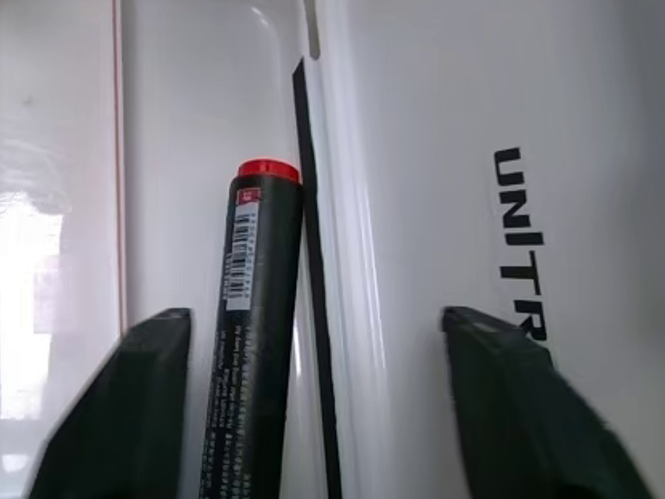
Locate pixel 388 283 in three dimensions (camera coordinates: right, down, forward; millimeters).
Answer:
(11, 7, 132)

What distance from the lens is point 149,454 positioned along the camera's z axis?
7.9 cm

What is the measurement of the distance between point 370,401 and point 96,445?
64 millimetres

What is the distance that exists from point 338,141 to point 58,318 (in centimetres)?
7.3

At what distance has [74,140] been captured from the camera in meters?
0.142

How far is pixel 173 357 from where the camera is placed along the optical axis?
9.6cm

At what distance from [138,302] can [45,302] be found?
0.020m

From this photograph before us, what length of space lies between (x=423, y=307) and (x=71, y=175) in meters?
0.083

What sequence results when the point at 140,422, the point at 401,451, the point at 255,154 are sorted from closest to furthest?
1. the point at 140,422
2. the point at 401,451
3. the point at 255,154

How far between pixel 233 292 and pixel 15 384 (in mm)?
49

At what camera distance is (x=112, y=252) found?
13.7 centimetres

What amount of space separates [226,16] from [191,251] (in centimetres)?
6.5

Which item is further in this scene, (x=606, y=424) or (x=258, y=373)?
(x=258, y=373)

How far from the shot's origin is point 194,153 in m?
0.150

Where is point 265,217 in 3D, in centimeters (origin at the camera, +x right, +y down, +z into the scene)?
(-1.5, -0.7, 13.9)

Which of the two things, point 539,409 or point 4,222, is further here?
point 4,222

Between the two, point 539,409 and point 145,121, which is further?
point 145,121

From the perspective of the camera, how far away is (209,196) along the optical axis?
0.148 meters

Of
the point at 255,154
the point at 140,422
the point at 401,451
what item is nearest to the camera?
the point at 140,422

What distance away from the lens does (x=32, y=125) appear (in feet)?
0.459

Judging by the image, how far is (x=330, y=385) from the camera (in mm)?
138

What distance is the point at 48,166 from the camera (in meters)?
0.138

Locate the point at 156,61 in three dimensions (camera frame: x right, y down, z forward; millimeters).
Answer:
(-44, -46, 155)
